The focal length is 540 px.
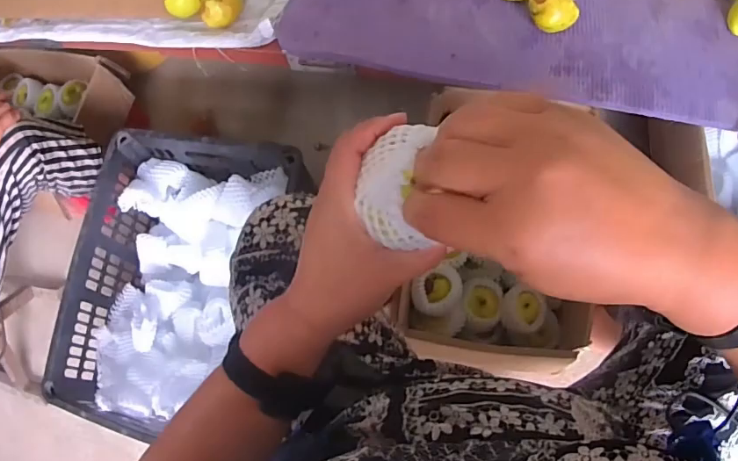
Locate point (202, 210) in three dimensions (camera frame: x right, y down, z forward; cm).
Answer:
(-27.9, -2.9, 87.9)

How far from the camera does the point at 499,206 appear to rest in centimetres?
20.6

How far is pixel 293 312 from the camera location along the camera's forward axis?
34.6 centimetres

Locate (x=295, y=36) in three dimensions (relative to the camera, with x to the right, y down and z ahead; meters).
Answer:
(-0.104, -0.272, 0.722)

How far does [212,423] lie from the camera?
1.160 ft

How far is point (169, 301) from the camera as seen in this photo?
907 millimetres

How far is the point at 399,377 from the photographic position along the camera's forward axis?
56.2 centimetres

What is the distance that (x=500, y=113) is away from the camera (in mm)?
217

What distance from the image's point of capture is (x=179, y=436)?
353 millimetres

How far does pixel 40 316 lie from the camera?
1064mm

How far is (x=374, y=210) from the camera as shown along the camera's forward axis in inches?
12.70

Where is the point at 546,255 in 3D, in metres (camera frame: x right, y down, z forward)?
(0.067, 0.011, 0.199)
